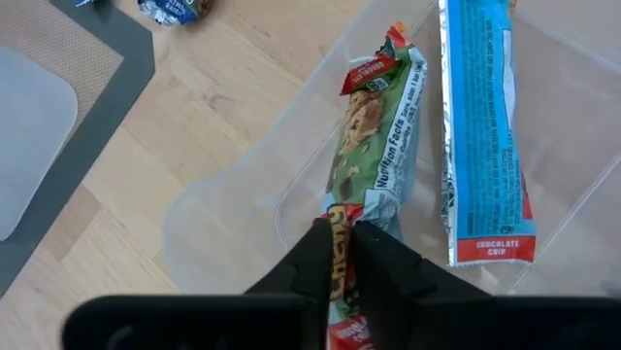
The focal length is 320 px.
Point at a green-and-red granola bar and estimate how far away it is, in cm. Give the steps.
Pixel: (374, 146)
Opposite edges: (328, 180), (407, 192)
Span in pixels = √((407 - 328)² + (192 - 180)²) = 80 px
Actual span ≈ 2.7 cm
Depth = focal length × actual span / span in pixels = 320 × 2.7 / 80 = 10.8 cm
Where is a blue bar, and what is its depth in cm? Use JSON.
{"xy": [481, 126], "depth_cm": 13.7}
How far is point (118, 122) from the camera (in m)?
0.203
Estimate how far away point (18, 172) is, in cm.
21.5
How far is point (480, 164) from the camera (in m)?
0.136
